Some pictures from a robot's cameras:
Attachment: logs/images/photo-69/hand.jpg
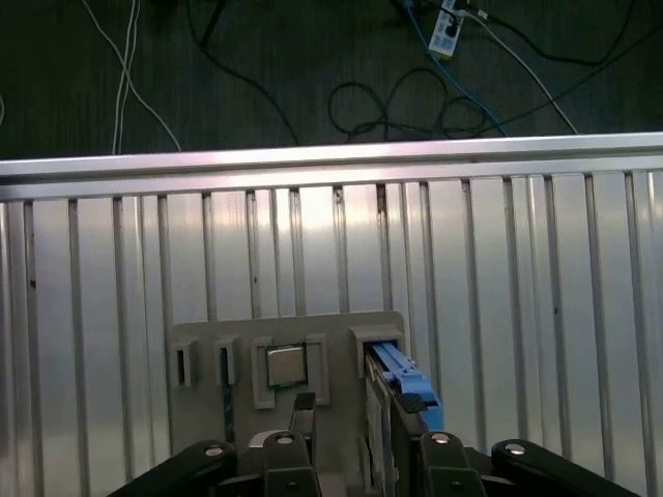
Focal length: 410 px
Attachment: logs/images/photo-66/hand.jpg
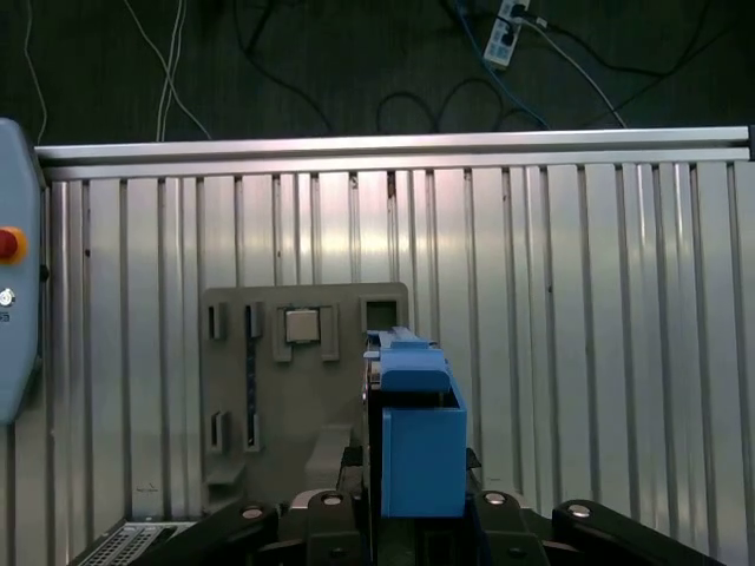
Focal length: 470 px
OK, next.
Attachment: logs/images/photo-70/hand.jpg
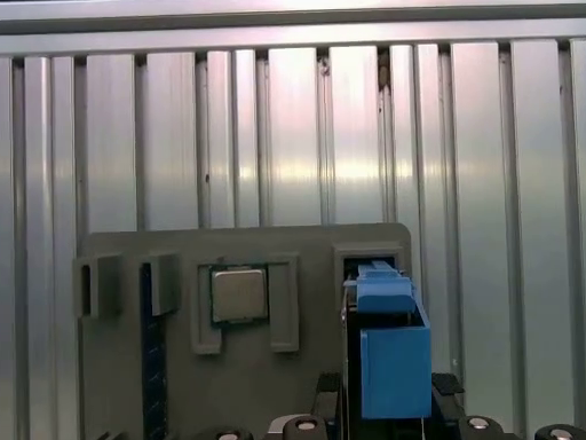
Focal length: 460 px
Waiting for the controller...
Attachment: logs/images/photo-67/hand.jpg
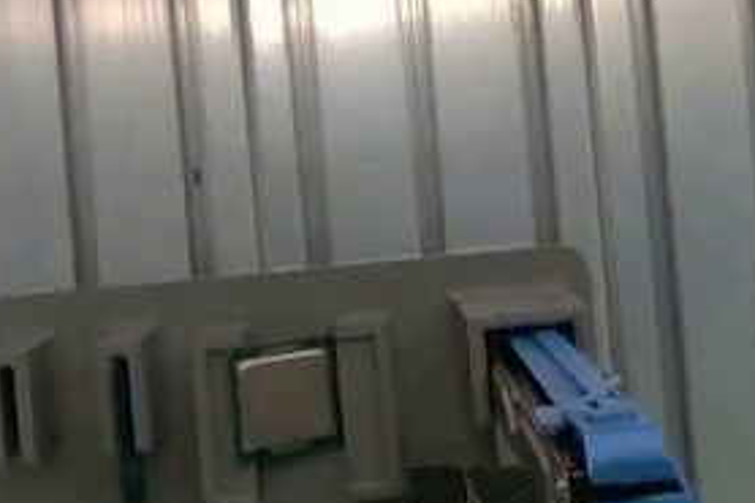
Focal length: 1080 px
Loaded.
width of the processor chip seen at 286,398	3 centimetres
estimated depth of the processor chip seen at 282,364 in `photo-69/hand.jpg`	35 centimetres
